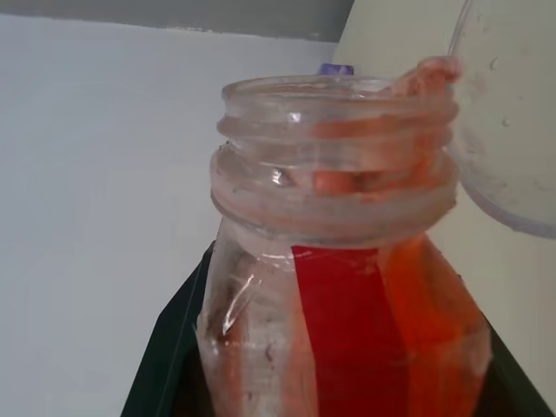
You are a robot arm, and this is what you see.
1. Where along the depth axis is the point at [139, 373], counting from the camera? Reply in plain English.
The point at [139, 373] appears at a camera distance of 0.063 m.
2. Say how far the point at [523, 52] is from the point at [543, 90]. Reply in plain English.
The straight-line distance between the point at [523, 52] and the point at [543, 90] is 0.039 m.
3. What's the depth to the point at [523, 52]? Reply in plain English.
The estimated depth of the point at [523, 52] from the camera is 0.257 m.
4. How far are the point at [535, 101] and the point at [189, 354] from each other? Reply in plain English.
In the real scene, the point at [535, 101] and the point at [189, 354] are separated by 0.296 m, point to point.
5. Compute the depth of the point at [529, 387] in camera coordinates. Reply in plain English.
The range from the camera to the point at [529, 387] is 0.066 m.
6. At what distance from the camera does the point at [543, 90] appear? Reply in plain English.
The range from the camera to the point at [543, 90] is 0.240 m.
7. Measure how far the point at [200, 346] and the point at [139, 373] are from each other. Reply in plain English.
The point at [200, 346] and the point at [139, 373] sit about 0.012 m from each other.
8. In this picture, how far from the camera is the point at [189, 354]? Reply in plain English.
The point at [189, 354] has a depth from the camera of 0.063 m.
